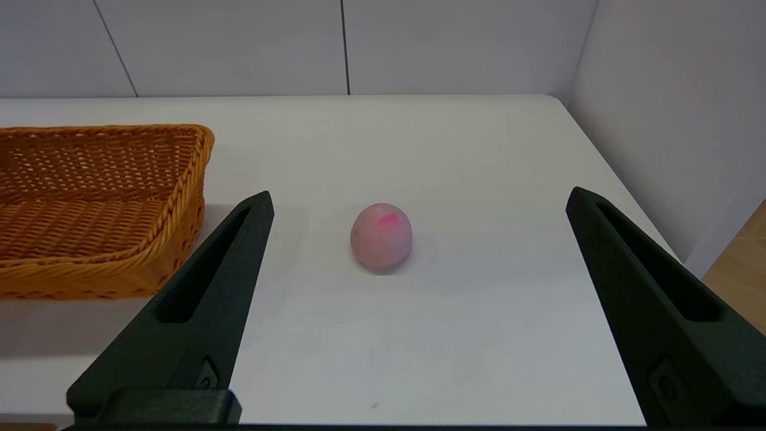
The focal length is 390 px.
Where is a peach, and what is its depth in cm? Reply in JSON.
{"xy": [381, 235], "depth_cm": 32.6}
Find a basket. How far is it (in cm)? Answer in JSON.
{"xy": [102, 210], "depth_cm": 42.7}
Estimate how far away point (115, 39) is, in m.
0.639
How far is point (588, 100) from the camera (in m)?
0.613
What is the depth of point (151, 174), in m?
0.424
